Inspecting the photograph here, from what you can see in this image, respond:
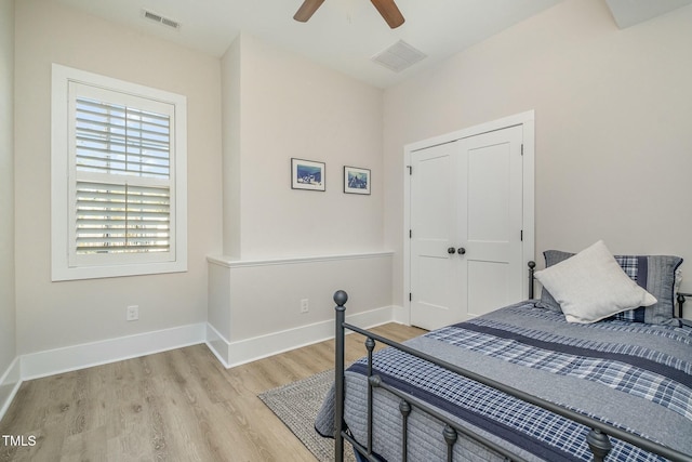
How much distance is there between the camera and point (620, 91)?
2.16m

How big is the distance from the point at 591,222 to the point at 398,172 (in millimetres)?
1994

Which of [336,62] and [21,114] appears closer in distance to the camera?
[21,114]

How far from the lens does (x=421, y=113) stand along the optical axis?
3.49 meters

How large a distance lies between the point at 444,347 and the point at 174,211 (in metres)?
2.69

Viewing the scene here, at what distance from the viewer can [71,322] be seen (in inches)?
99.3

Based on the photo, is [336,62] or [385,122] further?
[385,122]

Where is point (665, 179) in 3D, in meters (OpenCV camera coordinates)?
(2.06, -0.33, 1.99)

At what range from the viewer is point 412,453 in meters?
1.03

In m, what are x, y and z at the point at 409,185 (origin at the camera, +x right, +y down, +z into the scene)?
(0.74, -0.53, 3.63)

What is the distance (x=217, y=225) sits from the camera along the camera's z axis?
3.20 meters

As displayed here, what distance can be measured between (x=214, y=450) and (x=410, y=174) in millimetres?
3055

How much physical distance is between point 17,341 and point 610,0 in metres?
4.73

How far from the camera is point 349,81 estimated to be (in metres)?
3.63

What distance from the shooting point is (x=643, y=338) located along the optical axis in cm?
150

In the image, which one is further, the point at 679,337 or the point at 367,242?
the point at 367,242

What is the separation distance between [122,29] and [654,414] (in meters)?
4.07

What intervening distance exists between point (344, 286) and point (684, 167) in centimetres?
276

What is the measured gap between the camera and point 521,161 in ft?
8.79

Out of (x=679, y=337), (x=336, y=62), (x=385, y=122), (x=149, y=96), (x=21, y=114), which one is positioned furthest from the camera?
(x=385, y=122)

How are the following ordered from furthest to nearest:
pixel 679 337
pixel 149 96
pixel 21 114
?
1. pixel 149 96
2. pixel 21 114
3. pixel 679 337

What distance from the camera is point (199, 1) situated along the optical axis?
2422mm

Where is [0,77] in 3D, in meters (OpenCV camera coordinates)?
(-2.25, -1.00, 2.01)
